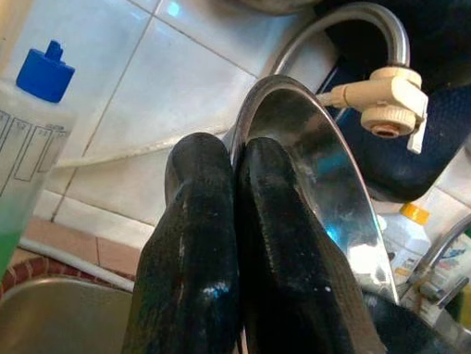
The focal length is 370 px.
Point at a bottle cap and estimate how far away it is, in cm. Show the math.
Position in the image: (47, 73)
Endpoints: (34, 95), (60, 44)
Span in pixels = sqrt((60 - 34)**2 + (95 - 44)**2) = 57 px
True span ~ 3.8 cm
Distance = focal length * true span / span in pixels = 370 * 3.8 / 57 = 24.7 cm
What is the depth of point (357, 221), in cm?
22.3
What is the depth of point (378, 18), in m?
0.347
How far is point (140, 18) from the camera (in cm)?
41.1
